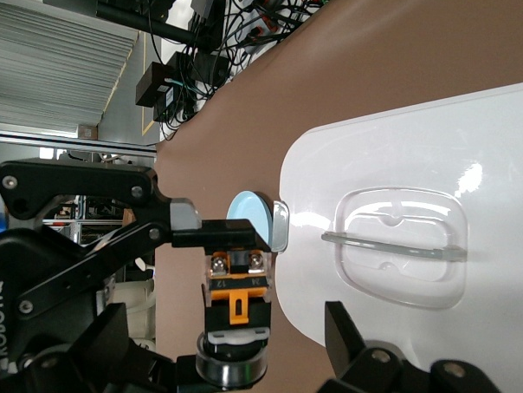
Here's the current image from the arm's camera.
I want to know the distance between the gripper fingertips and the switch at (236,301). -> Distance from the claw tips to the switch at (236,301) is estimated at 0.012 m.
